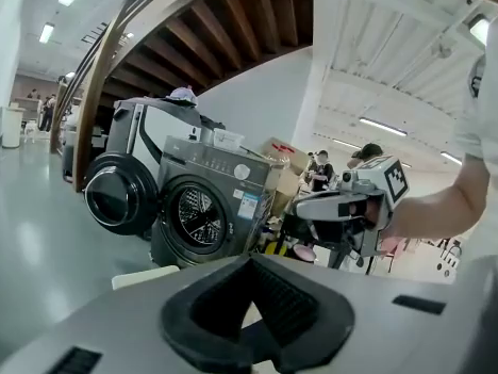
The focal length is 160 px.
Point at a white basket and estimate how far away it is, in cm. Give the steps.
Pixel: (225, 140)
Edges: (214, 136), (241, 144)
Size in the image = √((241 - 214)² + (144 - 136)²) = 28 px
True size ≈ 15.4 cm
Distance = focal length · true size / size in the image = 160 · 15.4 / 28 = 88.0 cm
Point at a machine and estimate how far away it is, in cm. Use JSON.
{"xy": [215, 193], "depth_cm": 72.0}
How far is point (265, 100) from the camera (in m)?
2.10
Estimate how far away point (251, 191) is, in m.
0.67
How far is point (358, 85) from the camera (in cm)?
221.6
